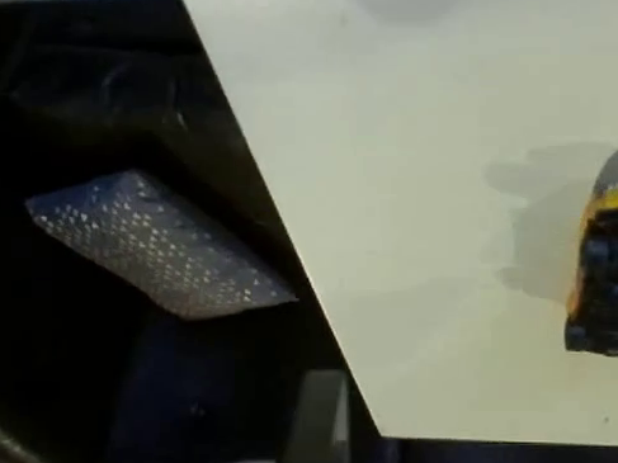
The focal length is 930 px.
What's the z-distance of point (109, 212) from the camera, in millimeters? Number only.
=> 1473
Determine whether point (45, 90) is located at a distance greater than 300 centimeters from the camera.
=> No.
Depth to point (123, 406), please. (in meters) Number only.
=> 1.823
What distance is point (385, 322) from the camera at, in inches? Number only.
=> 11.5
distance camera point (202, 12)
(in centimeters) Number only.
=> 19.5
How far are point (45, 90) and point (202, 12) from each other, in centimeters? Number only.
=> 133.9
